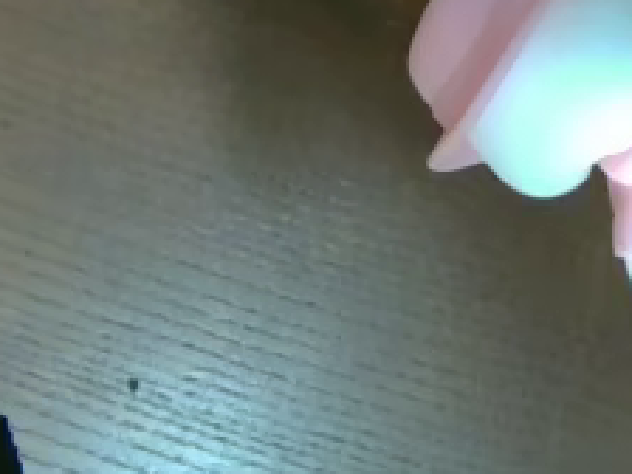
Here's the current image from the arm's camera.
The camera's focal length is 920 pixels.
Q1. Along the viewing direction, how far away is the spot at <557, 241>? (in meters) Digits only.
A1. 0.226

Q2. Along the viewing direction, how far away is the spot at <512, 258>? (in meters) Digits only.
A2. 0.227

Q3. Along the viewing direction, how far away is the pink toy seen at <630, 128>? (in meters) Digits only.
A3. 0.180

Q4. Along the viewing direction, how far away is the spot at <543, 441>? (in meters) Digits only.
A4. 0.232

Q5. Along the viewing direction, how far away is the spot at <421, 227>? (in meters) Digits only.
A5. 0.227

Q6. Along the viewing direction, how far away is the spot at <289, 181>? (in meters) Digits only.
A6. 0.227

